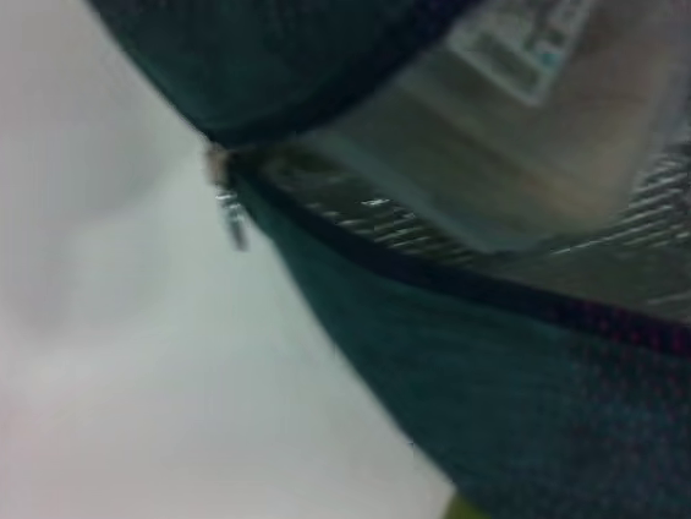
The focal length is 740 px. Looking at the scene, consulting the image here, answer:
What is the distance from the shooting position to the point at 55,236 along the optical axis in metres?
0.30

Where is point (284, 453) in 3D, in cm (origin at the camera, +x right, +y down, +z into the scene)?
(-2.3, 7.2, 27.5)

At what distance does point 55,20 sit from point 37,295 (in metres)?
0.12

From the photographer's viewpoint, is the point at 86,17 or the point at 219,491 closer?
the point at 219,491

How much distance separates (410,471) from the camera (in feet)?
0.89

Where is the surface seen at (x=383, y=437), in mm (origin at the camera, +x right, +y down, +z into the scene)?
(14, 66, 275)

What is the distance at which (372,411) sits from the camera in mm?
277

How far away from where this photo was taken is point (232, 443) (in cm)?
27.7

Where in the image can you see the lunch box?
(531, 132)

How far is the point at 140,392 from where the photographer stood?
0.28 metres

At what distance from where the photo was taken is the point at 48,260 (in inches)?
11.69

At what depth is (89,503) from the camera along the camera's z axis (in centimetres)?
27.3

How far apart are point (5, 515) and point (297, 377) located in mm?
118

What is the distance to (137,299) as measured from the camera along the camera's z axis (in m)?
0.29

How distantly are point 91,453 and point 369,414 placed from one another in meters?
0.10

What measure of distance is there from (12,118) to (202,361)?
0.13m
